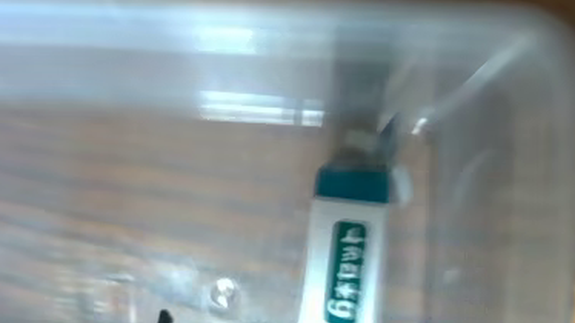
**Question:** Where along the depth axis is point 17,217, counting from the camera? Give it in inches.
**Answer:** 8.7 inches

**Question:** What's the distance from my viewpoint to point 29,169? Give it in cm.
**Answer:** 22.1 centimetres

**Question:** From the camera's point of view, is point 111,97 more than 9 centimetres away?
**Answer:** yep

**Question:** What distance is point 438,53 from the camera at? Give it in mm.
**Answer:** 209 millimetres

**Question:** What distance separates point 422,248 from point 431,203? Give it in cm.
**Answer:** 1.9 centimetres

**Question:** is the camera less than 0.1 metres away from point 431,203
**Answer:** nope

